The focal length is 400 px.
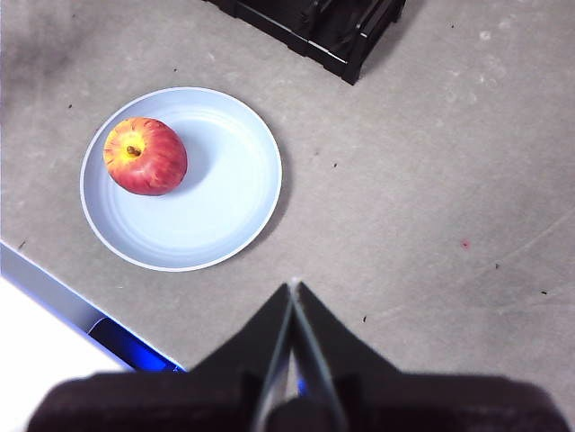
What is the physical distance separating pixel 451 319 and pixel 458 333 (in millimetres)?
14

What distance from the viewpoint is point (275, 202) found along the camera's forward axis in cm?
40.5

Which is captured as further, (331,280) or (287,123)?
(287,123)

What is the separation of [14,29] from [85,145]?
0.181m

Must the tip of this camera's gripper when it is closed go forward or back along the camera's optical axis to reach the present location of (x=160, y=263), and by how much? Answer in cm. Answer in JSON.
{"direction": "forward", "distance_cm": 25.0}

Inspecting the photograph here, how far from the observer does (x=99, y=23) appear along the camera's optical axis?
480 millimetres

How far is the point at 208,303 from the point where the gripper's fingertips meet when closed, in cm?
28.3

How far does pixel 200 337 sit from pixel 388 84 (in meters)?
0.347

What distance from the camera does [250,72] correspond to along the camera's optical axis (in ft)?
1.554

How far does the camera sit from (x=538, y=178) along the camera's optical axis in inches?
17.65

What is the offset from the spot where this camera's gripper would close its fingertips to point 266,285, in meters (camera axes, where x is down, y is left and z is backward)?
(0.045, 0.028, -0.272)

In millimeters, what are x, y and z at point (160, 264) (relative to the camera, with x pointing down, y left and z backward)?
(47, 127, -383)

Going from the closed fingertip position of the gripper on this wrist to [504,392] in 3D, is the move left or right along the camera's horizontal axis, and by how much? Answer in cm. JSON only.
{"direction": "right", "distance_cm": 2.8}

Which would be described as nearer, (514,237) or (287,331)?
(287,331)

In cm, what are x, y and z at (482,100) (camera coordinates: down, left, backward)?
(-13.3, -21.8, -47.3)

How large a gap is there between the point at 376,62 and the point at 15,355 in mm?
483

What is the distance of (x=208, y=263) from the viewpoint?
15.20 inches

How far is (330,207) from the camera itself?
17.00 inches

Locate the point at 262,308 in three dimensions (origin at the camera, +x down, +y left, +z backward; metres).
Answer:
(0.025, 0.008, -0.107)

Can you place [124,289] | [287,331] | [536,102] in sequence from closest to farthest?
[287,331]
[124,289]
[536,102]

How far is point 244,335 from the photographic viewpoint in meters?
0.093

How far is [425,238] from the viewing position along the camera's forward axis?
0.425m

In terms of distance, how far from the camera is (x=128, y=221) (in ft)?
1.319

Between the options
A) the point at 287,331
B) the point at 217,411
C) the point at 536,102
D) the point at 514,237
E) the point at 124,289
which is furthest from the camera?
the point at 536,102

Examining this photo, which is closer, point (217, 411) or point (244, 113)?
point (217, 411)

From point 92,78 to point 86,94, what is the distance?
0.020 m

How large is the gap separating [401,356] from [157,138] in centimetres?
30.7
